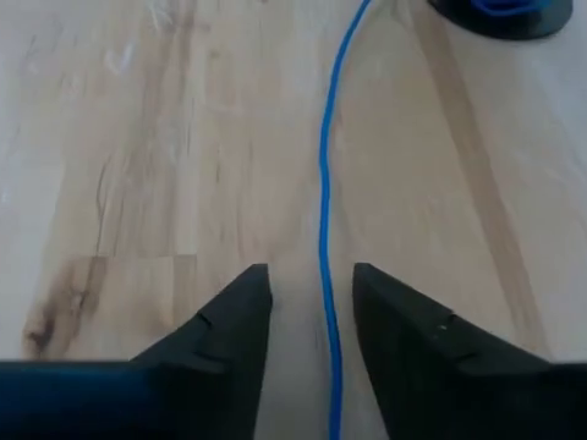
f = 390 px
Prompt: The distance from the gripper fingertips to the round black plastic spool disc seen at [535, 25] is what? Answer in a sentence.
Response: Right now, the round black plastic spool disc seen at [535, 25] is 5.8 inches from the gripper tips.

